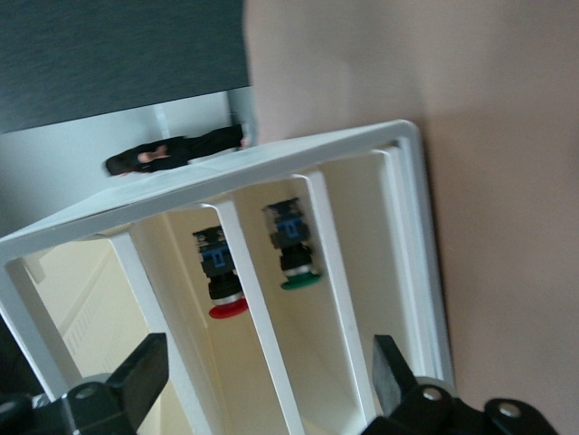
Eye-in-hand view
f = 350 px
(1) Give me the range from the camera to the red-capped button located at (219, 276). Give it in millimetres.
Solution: 296
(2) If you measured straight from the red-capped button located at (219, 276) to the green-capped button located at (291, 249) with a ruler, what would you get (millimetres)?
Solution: 67
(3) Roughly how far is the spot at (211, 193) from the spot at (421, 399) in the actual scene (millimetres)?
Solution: 164
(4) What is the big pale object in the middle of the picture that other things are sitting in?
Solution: It is a white plastic tray divided into compartments.
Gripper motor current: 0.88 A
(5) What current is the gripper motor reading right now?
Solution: 0.88 A
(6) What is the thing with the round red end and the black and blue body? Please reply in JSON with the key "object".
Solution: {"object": "push button switch"}
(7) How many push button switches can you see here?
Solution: Two push button switches
